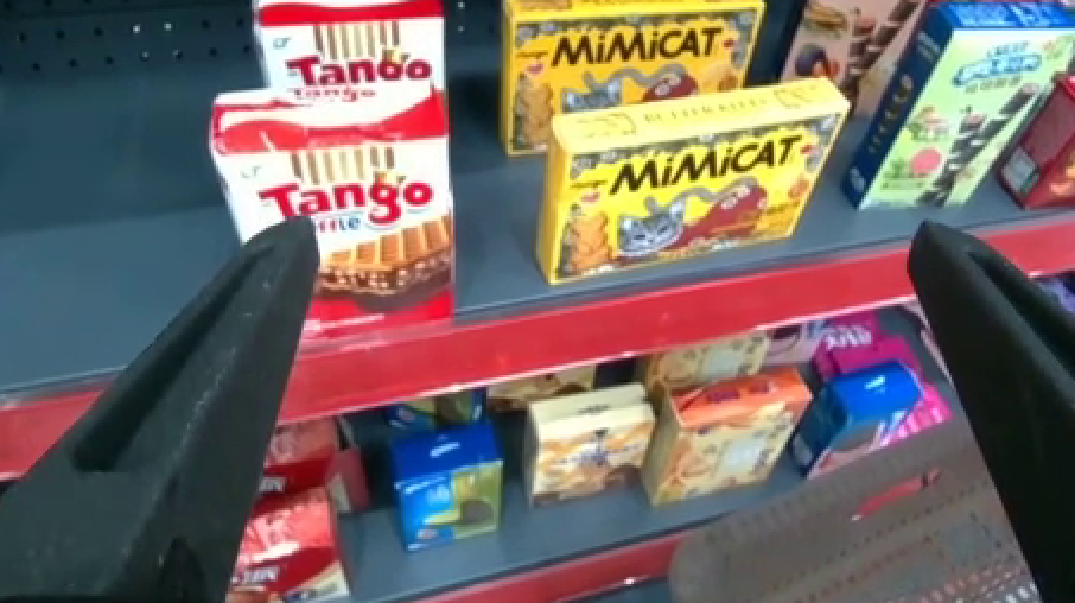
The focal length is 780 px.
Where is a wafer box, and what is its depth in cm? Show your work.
Location: (990, 51)
Endpoints: (874, 206), (1025, 4)
Size in pixels = sqrt((1025 - 874)**2 + (206 - 4)**2) = 252 px
Actual size ~ 15.4 cm
Depth = focal length * actual size / size in pixels = 780 * 15.4 / 252 = 47.7 cm
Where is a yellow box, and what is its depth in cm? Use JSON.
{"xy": [606, 48], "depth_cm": 52.1}
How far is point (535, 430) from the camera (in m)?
0.749
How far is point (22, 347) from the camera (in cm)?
42.2
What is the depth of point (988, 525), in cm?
56.0
